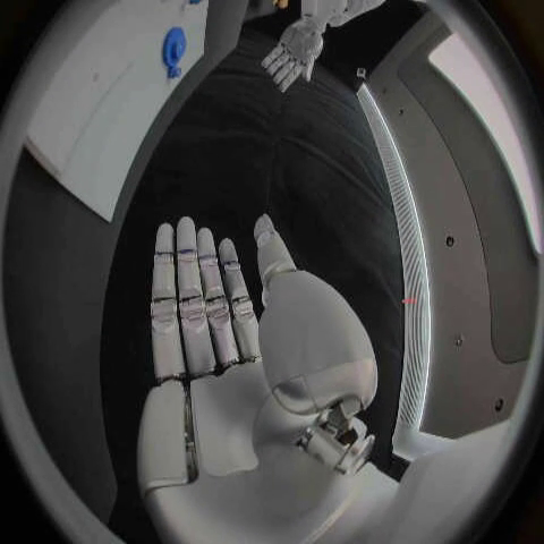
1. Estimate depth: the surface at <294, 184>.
about 30.6 inches
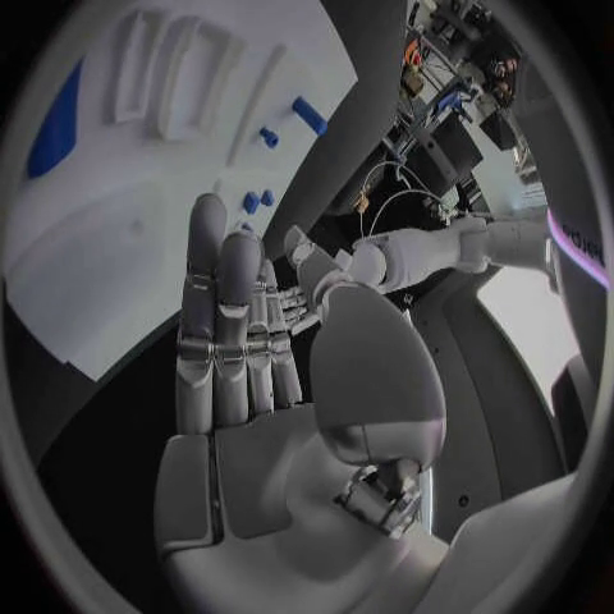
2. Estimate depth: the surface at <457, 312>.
about 66.2 inches
